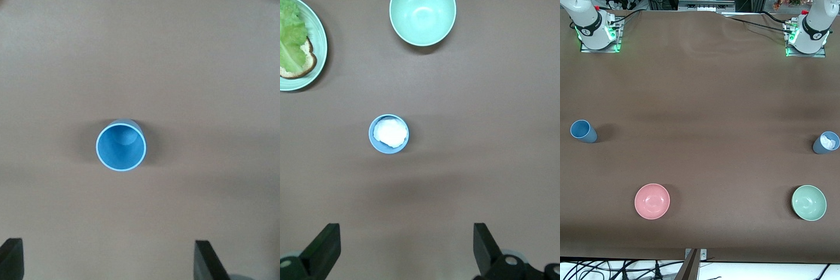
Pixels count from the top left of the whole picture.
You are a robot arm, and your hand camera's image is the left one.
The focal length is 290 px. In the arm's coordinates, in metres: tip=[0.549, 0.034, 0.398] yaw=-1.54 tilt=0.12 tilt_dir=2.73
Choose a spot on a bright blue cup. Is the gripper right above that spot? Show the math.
Bright blue cup: pixel (121, 144)
Going straight down, the gripper lands at: (133, 125)
Gap right in the picture ≈ -0.024 m
Gap up in the picture ≈ -0.038 m
Picture right, in the arm's axes = (cos(yaw), sin(yaw)) = (cos(-1.54), sin(-1.54)) = (0.031, -1.000)
Picture up, in the arm's axes = (-sin(yaw), cos(yaw)) = (1.000, 0.031)
Move = gap right · picture right + gap up · picture up = -0.024 · (0.031, -1.000) + (-0.038) · (1.000, 0.031) = (-0.039, 0.023) m
Target = tip + move = (0.549, 0.034) + (-0.039, 0.023) = (0.510, 0.057) m
Distance to move = √((-0.039)² + 0.023²) = 0.045 m
Lined up (within 0.02 m)? 0.045 ≥ 0.02, so no
